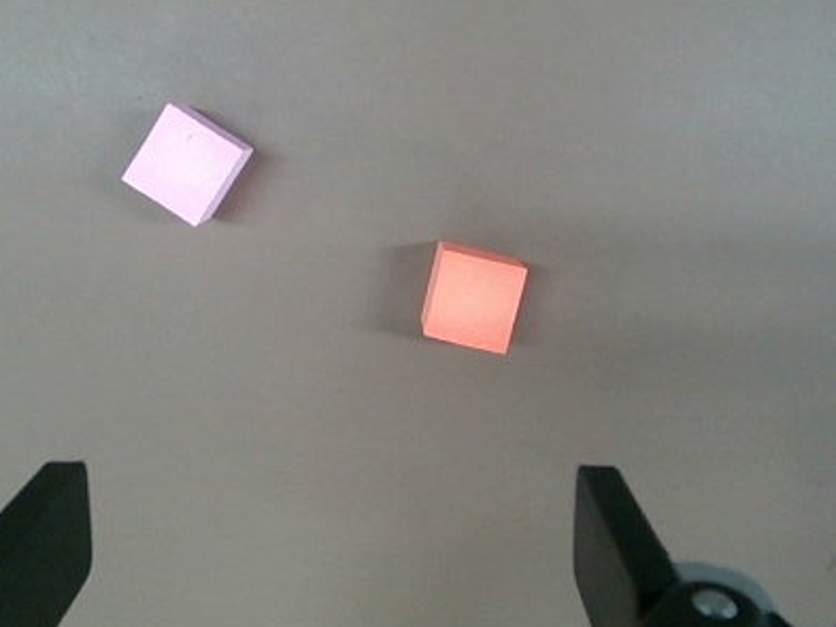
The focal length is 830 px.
1. what correction lines the end effector up with the pink block at (186, 166)? horizontal and vertical
Round it.
Left: 13 centimeters; up: 5 centimeters
2. how far left or right do the fingers have to go to be in line with the orange foam cube
Round it.
Right: 7 centimeters
3. how much further does the gripper need to advance to be level with the pink block at (186, 166)
Round it.
41 centimeters
